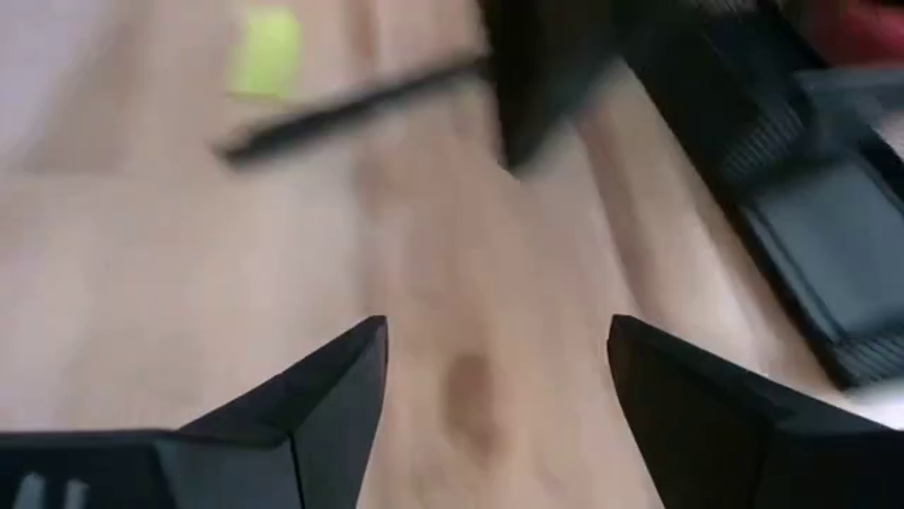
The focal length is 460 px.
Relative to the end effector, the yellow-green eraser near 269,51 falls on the left.
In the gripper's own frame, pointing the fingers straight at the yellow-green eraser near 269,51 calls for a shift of 9.4 centimeters to the left and 6.9 centimeters up.
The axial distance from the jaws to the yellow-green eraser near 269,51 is 11.9 centimeters.
